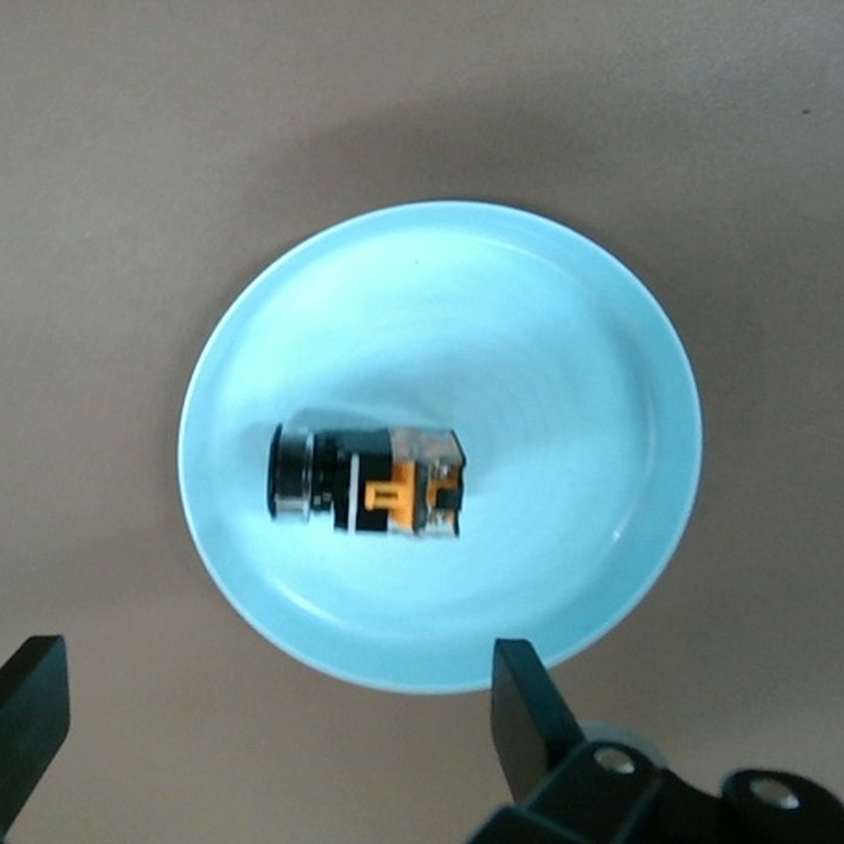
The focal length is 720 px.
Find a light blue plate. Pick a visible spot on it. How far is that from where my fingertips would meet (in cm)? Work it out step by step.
Where the fingertips would meet: at (279, 677), depth ≈ 16.4 cm
Light blue plate: at (477, 321), depth ≈ 25.5 cm
Ahead = object depth - fingertip depth = 25.5 - 16.4 = 9.1 cm
Right of the fingertips ≈ 6.4 cm
Down from the fingertips ≈ -9.2 cm
Distance = √(ahead² + right² + down²) = √(9.1² + 6.4² + (-9.2)²) = 14.4 cm
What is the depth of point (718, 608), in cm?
29.2
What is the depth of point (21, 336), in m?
0.267
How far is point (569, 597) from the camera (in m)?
0.282
